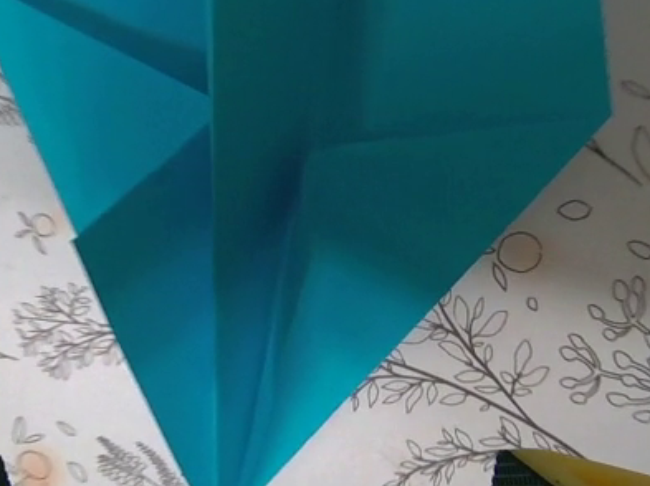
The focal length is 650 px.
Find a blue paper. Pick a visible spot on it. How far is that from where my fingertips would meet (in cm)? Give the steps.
Where the fingertips would meet: at (252, 483), depth ≈ 9.3 cm
Blue paper: at (300, 65), depth ≈ 11.8 cm
Ahead = object depth − fingertip depth = 11.8 − 9.3 = 2.5 cm
Right of the fingertips ≈ 0.9 cm
Down from the fingertips ≈ -6.7 cm
Straight-line distance = √(ahead² + right² + down²) = √(2.5² + 0.9² + (-6.7)²) = 7.2 cm
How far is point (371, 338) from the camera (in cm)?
13.4
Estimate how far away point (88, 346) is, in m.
0.16
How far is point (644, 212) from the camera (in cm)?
13.2
